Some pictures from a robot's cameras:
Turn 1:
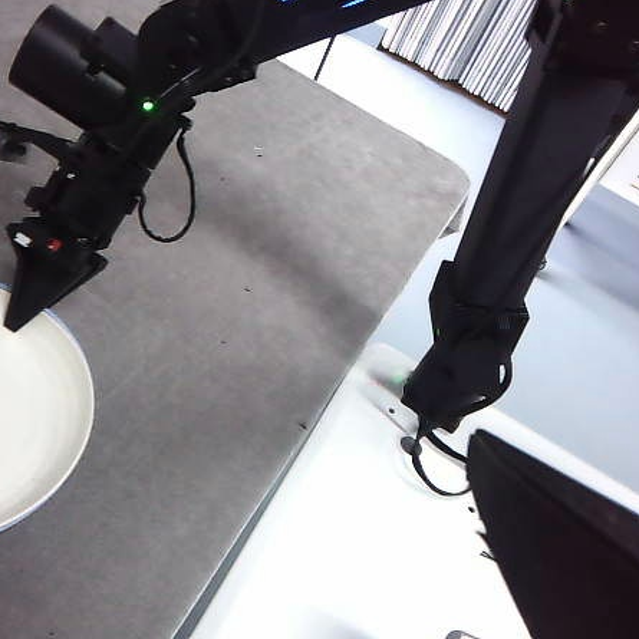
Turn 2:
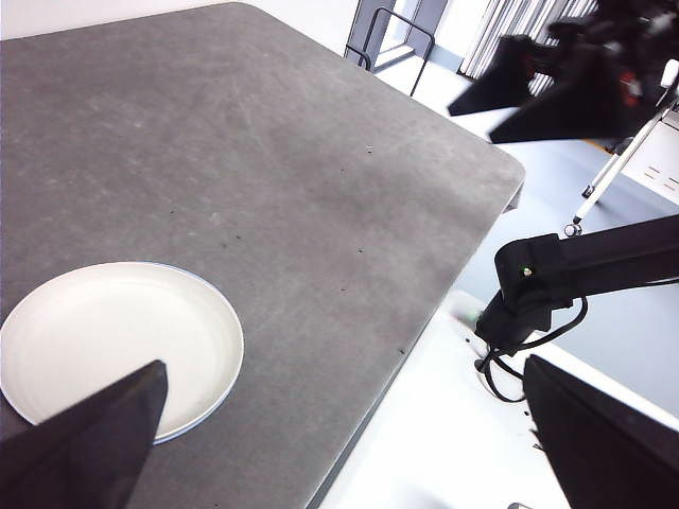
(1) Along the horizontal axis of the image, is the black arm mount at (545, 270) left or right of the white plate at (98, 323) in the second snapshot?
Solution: right
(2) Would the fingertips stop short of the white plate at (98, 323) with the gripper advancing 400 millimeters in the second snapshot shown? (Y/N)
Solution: N
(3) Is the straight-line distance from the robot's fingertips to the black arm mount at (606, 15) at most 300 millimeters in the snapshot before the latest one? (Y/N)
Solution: N
